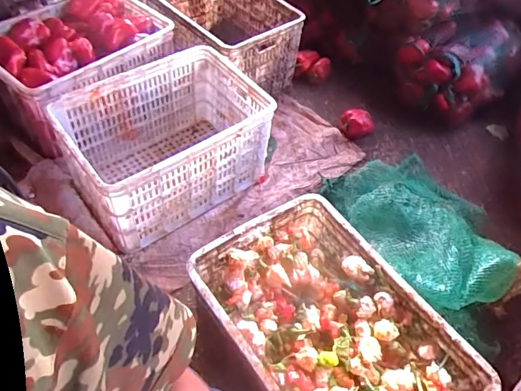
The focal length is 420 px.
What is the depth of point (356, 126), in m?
1.444
